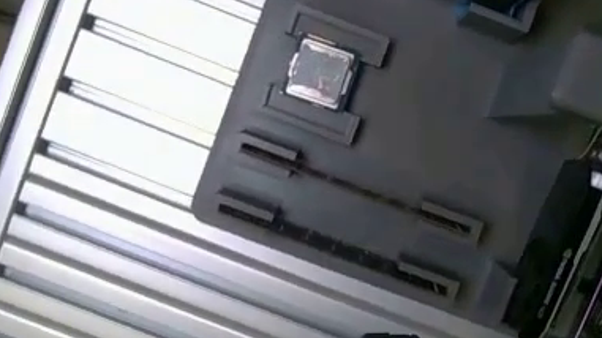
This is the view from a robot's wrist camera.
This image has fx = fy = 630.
### need width of the square chip
Round it.
Around 0.03 metres, I'd say.

### From this vantage point, how far off is the square chip? Round it.
Roughly 0.35 metres from the viewpoint.

